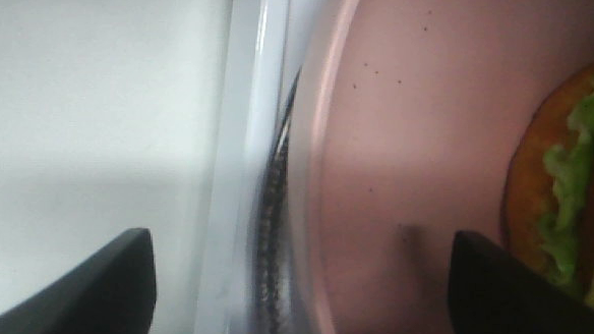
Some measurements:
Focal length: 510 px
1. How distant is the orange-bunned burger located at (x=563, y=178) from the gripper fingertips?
8.8 centimeters
